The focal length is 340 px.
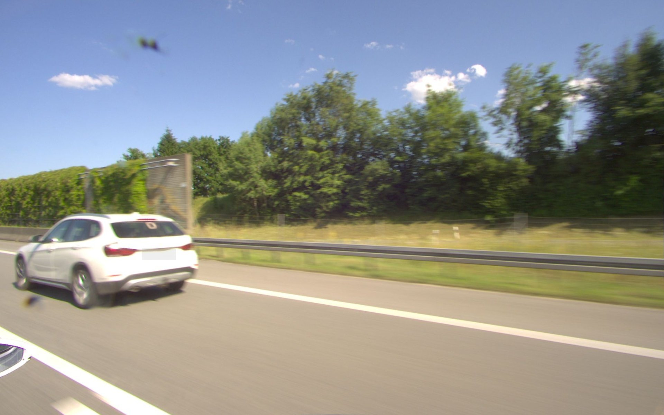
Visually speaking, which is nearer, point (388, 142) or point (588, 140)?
point (588, 140)

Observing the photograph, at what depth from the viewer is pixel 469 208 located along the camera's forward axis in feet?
102

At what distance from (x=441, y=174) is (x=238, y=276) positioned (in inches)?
1039

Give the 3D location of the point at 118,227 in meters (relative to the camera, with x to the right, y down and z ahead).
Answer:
(-3.36, 0.21, 5.33)

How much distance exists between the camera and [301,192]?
41230 mm

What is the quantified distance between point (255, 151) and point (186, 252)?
128 feet

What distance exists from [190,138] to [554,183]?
2427 inches

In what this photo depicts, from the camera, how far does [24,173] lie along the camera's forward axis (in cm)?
2757

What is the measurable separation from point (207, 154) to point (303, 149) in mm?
32341

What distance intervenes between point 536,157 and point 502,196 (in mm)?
4774

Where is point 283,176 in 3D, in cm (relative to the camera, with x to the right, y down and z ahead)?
(-648, -481, 4504)

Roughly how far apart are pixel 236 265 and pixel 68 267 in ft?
17.0

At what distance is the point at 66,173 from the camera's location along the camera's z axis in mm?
22224

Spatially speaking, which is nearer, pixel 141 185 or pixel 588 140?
pixel 141 185

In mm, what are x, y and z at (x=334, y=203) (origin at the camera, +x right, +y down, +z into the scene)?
(306, -1130, 38995)

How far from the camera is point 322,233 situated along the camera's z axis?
124 feet

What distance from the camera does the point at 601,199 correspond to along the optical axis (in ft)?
85.5

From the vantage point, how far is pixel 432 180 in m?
32.6

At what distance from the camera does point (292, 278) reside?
27.6ft

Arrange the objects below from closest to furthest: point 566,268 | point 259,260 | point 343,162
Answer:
point 566,268 < point 259,260 < point 343,162

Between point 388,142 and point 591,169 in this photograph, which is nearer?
point 591,169

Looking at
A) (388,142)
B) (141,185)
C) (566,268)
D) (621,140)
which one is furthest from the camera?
(388,142)

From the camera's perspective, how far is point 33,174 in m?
26.5
